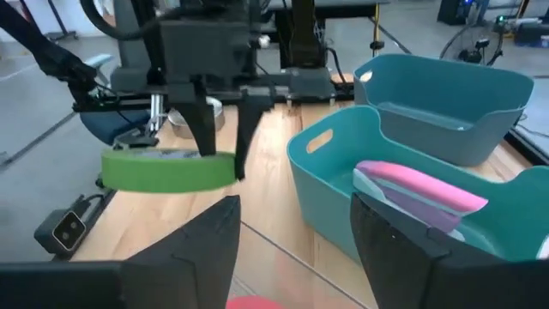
Question: To slide the pink stapler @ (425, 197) away from the green tape roll, which way should I push it, right or left, from the camera's view?
Answer: right

Question: To drag the green tape roll away from the pink stapler, should I pull it rightward in the picture?
Answer: no

Question: Suppose both were swapped for identical balls at the same spots. Which ball would appear tinier, the green tape roll or the pink stapler?
Answer: the pink stapler

